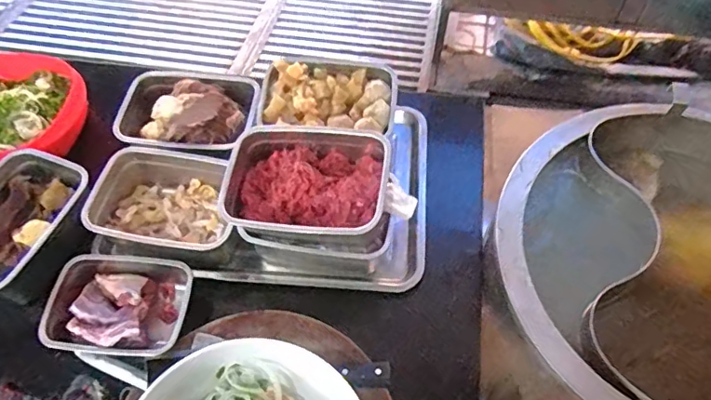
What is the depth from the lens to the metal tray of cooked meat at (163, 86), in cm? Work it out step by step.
Edge pixels: (120, 105), (255, 115)
True size parallel to the image plane ≈ 22.1 cm
Size in pixels = sqrt((255 - 120)^2 + (115 - 105)^2) = 135 px
Focal length ≈ 530 px
Depth = focal length * true size / size in pixels = 530 * 22.1 / 135 = 86.8 cm
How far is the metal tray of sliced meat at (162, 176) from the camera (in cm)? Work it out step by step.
Edge pixels: (82, 223), (231, 224)
True size parallel to the image plane ≈ 22.5 cm
Size in pixels = sqrt((231 - 82)^2 + (224 - 223)^2) = 149 px
Depth = focal length * true size / size in pixels = 530 * 22.5 / 149 = 80.0 cm
